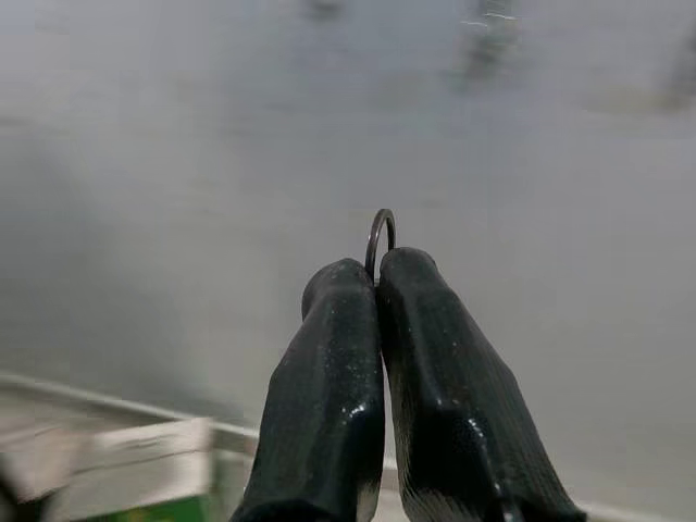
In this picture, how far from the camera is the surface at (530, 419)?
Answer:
~6.2 centimeters
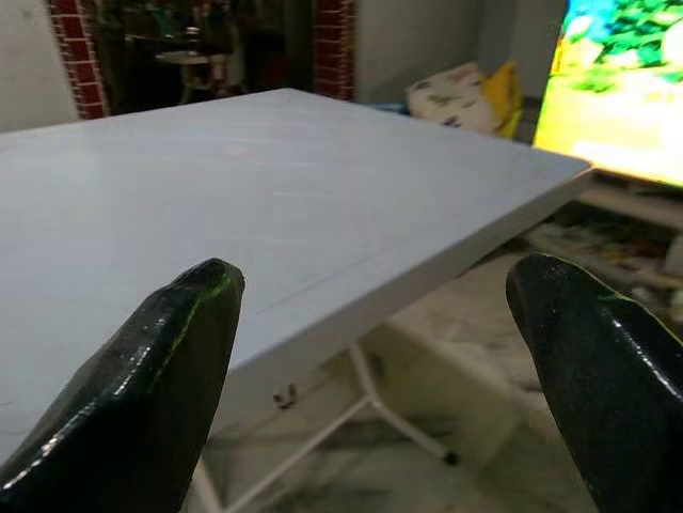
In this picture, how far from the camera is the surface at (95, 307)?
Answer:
~30.0 centimeters
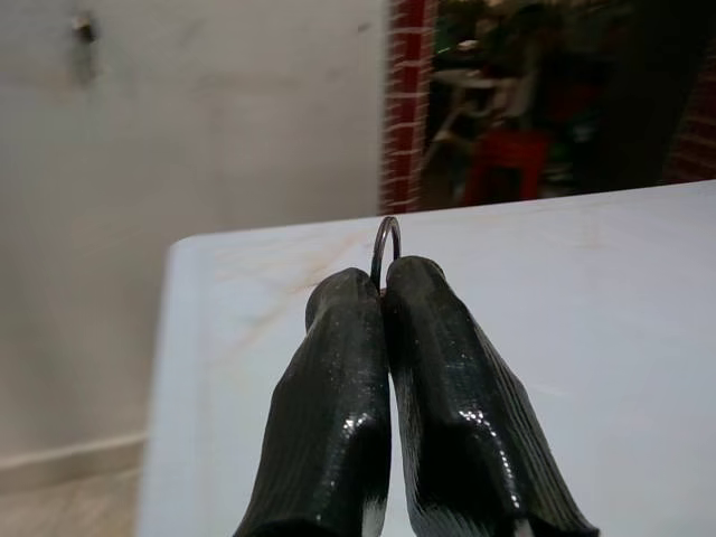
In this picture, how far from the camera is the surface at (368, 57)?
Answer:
~79.9 centimeters
